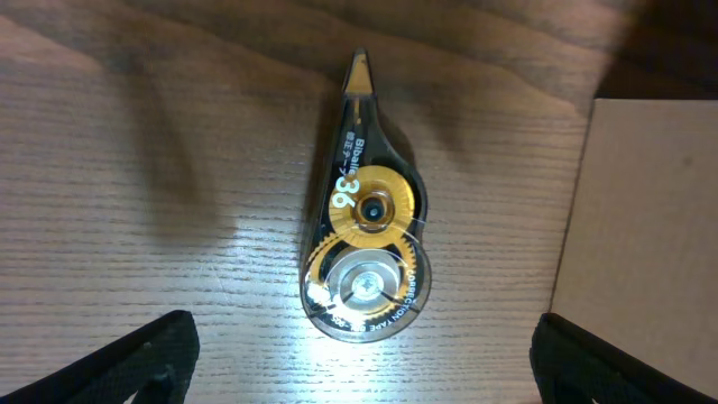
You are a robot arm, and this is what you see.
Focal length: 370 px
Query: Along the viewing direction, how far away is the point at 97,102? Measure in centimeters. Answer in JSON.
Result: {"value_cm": 10.7}
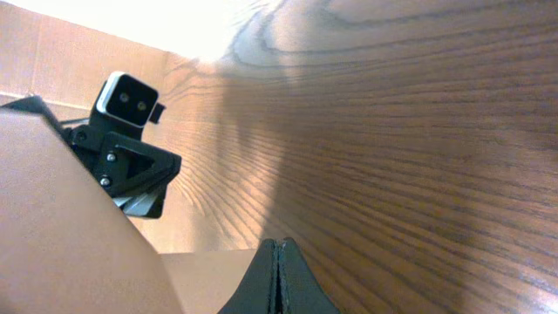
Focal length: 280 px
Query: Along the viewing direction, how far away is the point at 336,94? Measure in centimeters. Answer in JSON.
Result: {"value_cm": 22.0}
